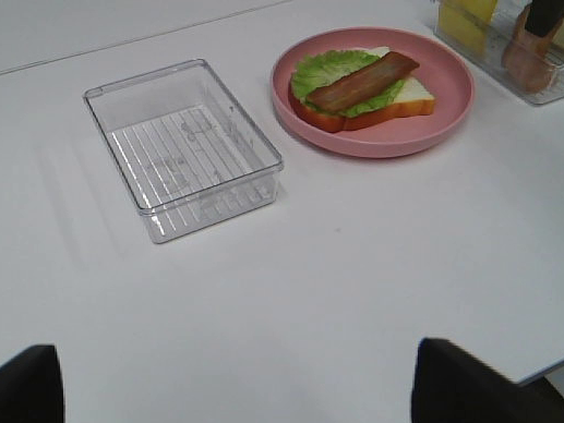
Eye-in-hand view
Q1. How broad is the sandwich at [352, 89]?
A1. 13 centimetres

